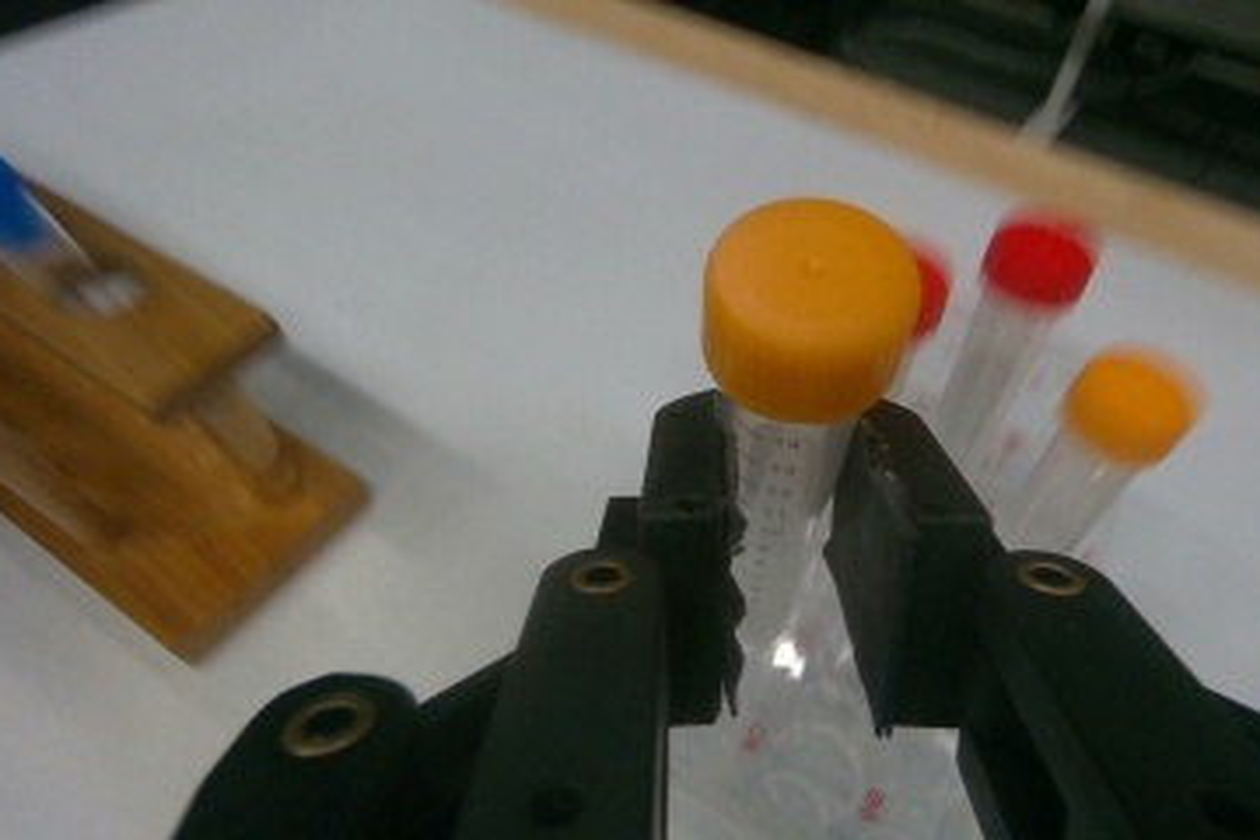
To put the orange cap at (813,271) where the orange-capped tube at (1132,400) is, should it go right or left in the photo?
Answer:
right
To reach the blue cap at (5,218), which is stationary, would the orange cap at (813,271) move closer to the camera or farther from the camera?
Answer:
farther
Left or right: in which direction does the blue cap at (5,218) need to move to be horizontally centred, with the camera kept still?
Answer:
right
